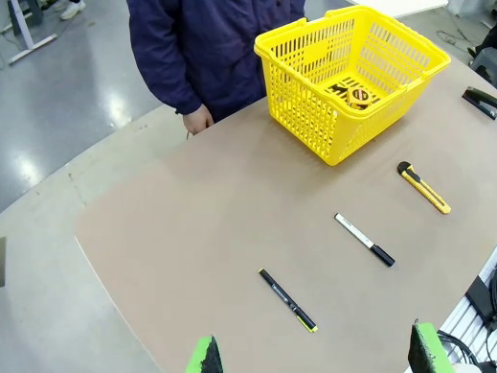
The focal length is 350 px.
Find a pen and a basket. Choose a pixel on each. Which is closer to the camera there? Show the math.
Pen: at (287, 299), depth ≈ 54.6 cm
Basket: at (408, 65), depth ≈ 70.1 cm
Comparison: 54.6 < 70.1
Answer: pen
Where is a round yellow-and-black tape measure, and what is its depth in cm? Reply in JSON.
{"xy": [353, 92], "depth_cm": 77.5}
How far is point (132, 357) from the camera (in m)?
1.243
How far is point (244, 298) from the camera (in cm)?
54.5
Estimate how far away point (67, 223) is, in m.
1.465
